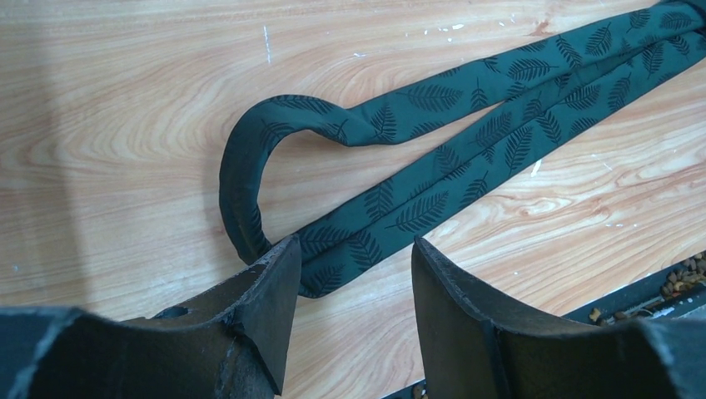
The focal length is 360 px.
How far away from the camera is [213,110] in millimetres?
193

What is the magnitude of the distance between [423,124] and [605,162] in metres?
0.16

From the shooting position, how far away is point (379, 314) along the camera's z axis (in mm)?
206

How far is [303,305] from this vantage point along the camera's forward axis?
0.19 metres

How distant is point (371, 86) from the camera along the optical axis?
22.3 cm

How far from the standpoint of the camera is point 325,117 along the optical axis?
0.18 metres

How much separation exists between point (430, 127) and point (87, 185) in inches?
7.39

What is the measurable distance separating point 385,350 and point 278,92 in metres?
0.16

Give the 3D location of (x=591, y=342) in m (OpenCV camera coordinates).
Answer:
(0.027, 0.016, 0.041)

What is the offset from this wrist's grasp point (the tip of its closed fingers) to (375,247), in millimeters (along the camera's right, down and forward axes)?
(10, 8, 54)

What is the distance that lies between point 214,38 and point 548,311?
0.879 ft

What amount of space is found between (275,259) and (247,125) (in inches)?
3.17

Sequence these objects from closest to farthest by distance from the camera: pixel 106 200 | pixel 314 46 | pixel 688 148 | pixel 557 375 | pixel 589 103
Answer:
pixel 557 375
pixel 106 200
pixel 314 46
pixel 589 103
pixel 688 148

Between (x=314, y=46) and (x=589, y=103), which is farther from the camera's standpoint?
(x=589, y=103)

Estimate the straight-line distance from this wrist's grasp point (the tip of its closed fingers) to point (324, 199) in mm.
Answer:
62

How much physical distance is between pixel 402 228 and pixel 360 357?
0.249ft

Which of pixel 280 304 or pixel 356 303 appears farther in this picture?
pixel 356 303

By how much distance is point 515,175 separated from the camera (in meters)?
0.25

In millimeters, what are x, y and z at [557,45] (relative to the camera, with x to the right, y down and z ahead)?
(146, -116, 263)

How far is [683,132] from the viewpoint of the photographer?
305mm

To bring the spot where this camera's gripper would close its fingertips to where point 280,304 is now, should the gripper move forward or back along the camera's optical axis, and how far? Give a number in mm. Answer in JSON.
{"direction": "back", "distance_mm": 42}

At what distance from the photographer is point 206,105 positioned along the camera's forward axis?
192 millimetres

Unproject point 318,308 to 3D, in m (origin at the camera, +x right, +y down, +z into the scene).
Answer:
(-0.022, 0.058, 0.196)

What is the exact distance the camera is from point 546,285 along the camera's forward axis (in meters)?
0.24

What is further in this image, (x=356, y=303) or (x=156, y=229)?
(x=356, y=303)

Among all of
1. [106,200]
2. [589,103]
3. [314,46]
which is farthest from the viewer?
[589,103]

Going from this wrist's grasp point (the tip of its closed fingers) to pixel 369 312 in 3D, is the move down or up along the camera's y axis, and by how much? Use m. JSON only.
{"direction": "down", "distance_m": 0.045}
